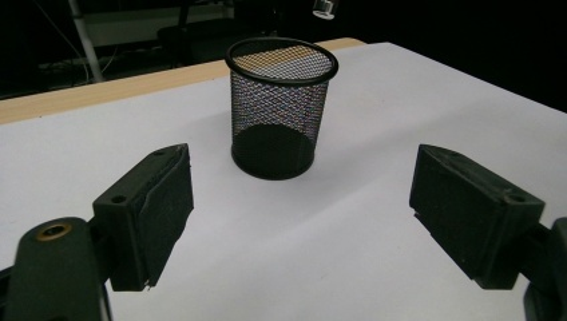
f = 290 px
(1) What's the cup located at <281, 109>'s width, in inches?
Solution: Approximately 3.0 inches.
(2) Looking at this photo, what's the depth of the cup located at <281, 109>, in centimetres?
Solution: Approximately 21.8 centimetres.
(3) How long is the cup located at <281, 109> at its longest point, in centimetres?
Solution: Approximately 12.8 centimetres.
